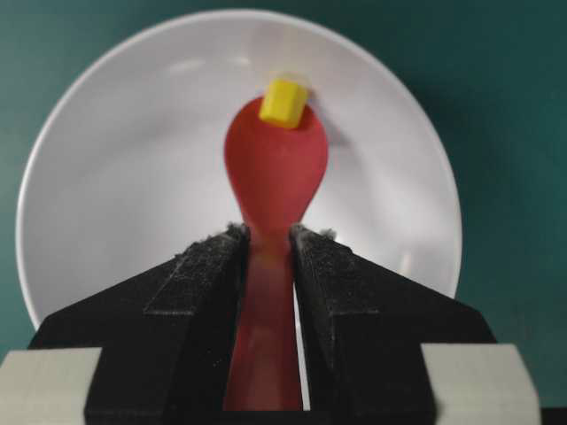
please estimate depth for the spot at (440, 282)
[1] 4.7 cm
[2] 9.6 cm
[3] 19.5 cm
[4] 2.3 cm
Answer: 3
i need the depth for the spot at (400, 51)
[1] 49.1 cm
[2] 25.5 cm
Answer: 2
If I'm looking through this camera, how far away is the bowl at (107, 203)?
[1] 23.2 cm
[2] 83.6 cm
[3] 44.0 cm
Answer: 1
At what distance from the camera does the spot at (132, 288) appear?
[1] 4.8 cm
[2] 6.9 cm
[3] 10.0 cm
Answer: 3
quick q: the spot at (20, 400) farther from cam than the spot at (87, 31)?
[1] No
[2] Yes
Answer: 1
